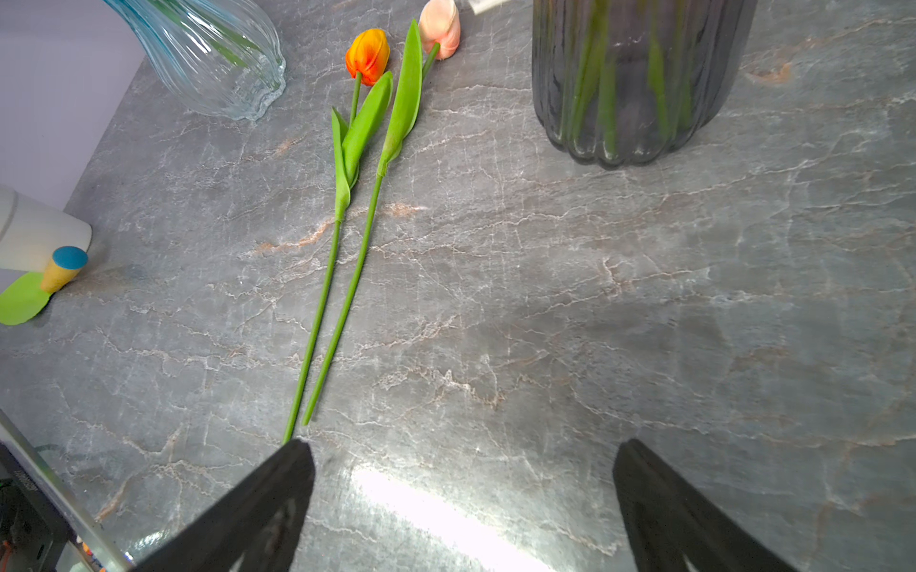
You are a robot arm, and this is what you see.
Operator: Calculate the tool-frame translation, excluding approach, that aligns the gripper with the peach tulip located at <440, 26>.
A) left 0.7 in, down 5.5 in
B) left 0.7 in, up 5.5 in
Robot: B) left 0.7 in, up 5.5 in
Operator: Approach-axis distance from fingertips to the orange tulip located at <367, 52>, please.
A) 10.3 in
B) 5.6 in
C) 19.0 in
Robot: A) 10.3 in
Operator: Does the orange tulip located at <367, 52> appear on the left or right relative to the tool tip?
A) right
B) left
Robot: B) left
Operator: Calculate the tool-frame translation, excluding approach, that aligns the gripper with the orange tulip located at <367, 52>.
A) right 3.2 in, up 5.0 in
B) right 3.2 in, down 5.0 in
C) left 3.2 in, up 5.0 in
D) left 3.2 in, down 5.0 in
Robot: C) left 3.2 in, up 5.0 in
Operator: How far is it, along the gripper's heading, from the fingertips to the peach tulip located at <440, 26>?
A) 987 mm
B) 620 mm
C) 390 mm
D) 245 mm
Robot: D) 245 mm
